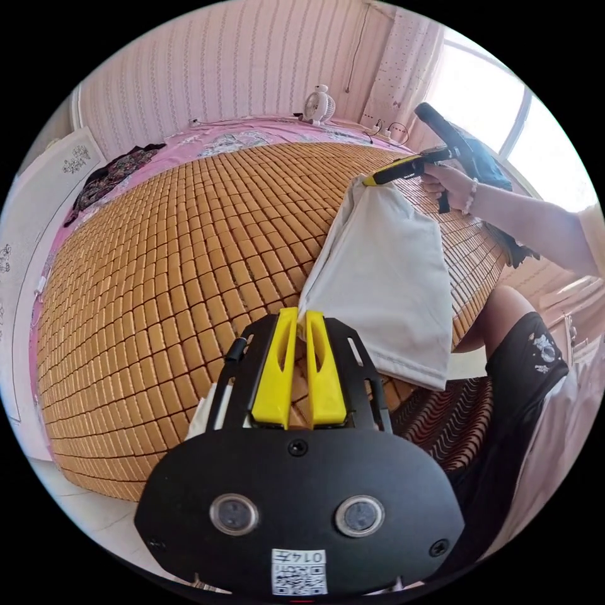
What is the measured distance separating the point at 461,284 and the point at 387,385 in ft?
1.177

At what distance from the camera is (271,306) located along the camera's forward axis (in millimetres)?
276

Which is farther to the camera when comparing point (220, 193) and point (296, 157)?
point (296, 157)

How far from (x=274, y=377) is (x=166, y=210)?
563 mm

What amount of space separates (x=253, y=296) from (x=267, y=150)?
0.735 m

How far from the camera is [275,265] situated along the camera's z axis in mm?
309

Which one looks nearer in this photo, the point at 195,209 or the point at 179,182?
the point at 195,209

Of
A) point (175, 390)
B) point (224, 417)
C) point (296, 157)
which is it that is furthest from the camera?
point (296, 157)

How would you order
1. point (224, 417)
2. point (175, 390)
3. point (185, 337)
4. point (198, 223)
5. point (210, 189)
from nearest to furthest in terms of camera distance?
point (224, 417)
point (175, 390)
point (185, 337)
point (198, 223)
point (210, 189)

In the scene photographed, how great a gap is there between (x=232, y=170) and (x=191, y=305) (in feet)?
1.709

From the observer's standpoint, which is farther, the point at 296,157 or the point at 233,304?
the point at 296,157

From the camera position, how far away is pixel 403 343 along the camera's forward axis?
25.3 centimetres

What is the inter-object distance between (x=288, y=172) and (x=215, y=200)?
27.0 centimetres

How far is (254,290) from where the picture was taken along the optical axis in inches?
11.16

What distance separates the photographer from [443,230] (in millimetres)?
462

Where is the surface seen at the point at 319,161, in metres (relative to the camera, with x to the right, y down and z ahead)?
(0.063, -0.576, 0.560)

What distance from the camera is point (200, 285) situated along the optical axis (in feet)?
0.918

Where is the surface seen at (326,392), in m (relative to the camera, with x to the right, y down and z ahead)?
(0.010, 0.035, 0.069)

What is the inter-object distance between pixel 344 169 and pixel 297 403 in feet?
2.508

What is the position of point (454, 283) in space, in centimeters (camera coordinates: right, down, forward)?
(38.3, -6.2, 35.4)

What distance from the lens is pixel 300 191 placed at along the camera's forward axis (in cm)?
43.4

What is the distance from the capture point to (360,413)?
2.35 inches

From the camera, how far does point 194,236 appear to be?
0.330m
